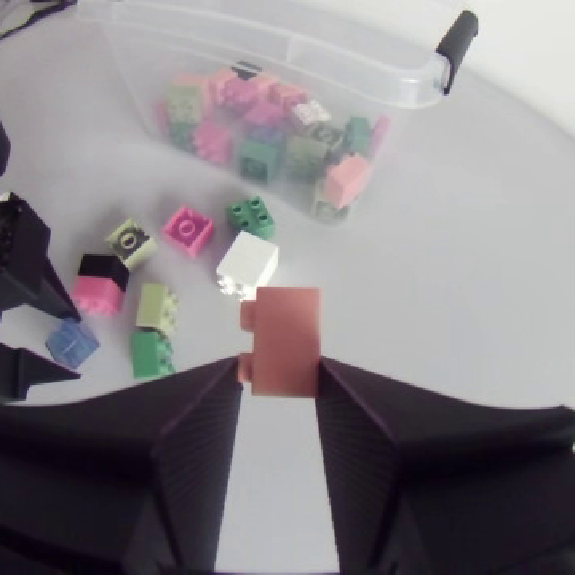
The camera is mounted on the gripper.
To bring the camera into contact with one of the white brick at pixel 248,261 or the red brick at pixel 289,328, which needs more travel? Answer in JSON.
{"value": "the white brick"}
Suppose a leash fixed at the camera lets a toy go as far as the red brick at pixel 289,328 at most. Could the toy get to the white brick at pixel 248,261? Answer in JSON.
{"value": "no"}
